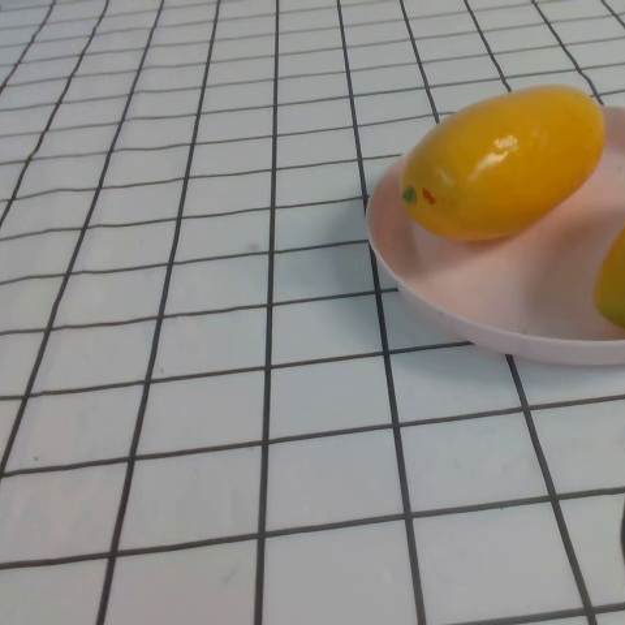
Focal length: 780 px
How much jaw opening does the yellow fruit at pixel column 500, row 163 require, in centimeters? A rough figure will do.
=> 5 centimeters
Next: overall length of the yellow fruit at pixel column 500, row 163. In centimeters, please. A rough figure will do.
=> I'd guess 10 centimeters.
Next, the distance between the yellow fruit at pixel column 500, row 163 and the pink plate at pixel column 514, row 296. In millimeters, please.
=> Around 56 millimeters, point to point.
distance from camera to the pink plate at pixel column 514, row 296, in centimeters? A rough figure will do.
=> The pink plate at pixel column 514, row 296 sits about 34 centimeters away.
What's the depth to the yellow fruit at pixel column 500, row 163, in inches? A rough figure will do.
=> The camera is 13 inches from the yellow fruit at pixel column 500, row 163.
